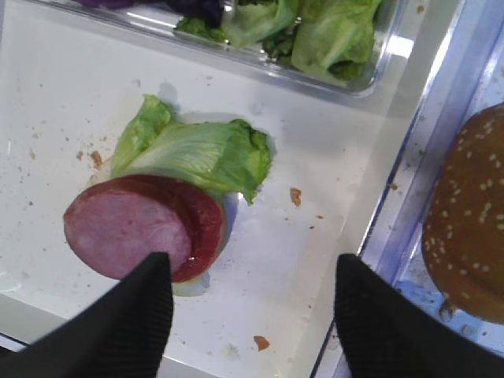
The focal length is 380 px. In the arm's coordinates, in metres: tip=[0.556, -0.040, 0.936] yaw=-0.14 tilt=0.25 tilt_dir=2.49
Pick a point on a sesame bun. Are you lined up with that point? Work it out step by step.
Sesame bun: at (462, 239)
Where the gripper would land: (294, 186)
Gap right in the picture ~ 0.070 m
Gap up in the picture ~ 0.004 m
Picture right, in the arm's axes = (cos(yaw), sin(yaw)) = (cos(-0.14), sin(-0.14)) = (0.990, -0.140)
Picture up, in the arm's axes = (-sin(yaw), cos(yaw)) = (0.140, 0.990)
Move = gap right * picture right + gap up * picture up = 0.070 * (0.990, -0.140) + 0.004 * (0.140, 0.990) = (0.070, -0.006) m
Target = tip + move = (0.556, -0.040) + (0.070, -0.006) = (0.626, -0.046) m
Distance to move = sqrt(0.070**2 + (-0.006)**2) = 0.070 m
Lined up (within 0.02 m)? 0.070 >= 0.02, so no
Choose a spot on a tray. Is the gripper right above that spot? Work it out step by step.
Tray: at (75, 71)
Where the gripper would land: (294, 186)
Gap right in the picture ~ -0.134 m
Gap up in the picture ~ 0.064 m
Picture right, in the arm's axes = (cos(yaw), sin(yaw)) = (cos(-0.14), sin(-0.14)) = (0.990, -0.140)
Picture up, in the arm's axes = (-sin(yaw), cos(yaw)) = (0.140, 0.990)
Move = gap right * picture right + gap up * picture up = -0.134 * (0.990, -0.140) + 0.064 * (0.140, 0.990) = (-0.124, 0.082) m
Target = tip + move = (0.556, -0.040) + (-0.124, 0.082) = (0.432, 0.042) m
Distance to move = sqrt((-0.124)**2 + 0.082**2) = 0.149 m
Lined up (within 0.02 m)? 0.149 >= 0.02, so no
